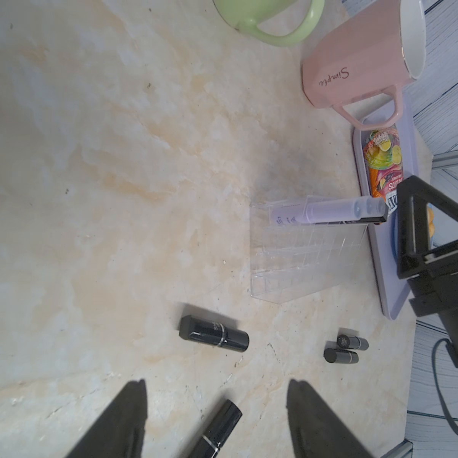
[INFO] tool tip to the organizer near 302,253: 27 cm
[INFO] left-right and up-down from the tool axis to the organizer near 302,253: 12 cm right, 8 cm down
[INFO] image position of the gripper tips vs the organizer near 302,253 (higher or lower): lower
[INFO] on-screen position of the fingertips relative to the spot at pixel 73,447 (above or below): above
